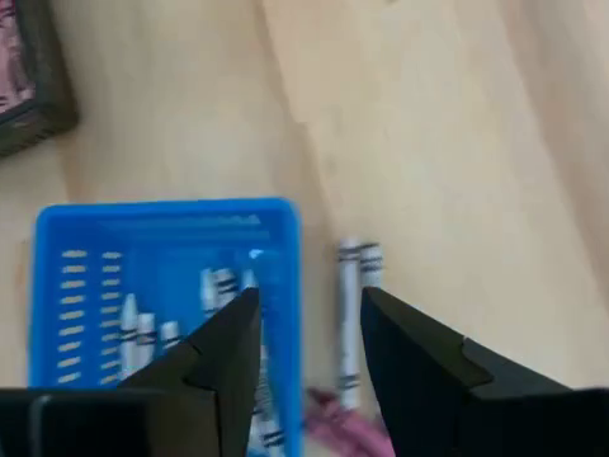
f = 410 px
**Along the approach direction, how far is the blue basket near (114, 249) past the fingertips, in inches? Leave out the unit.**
3.7

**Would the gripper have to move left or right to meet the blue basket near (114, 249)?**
left

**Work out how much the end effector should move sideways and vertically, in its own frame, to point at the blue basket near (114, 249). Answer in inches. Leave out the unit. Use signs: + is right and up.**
(-3.6, -1.0)

